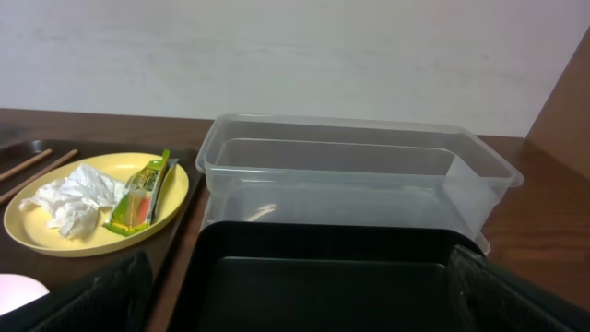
Q1. If someone crossed the white tissue over to the gripper's opposite side, would it move right or left as seen by the camera?
A1. right

Q2. Would shifting the gripper to the right, as the camera sees it, shrink its sideways misalignment with the white tissue?
A2. no

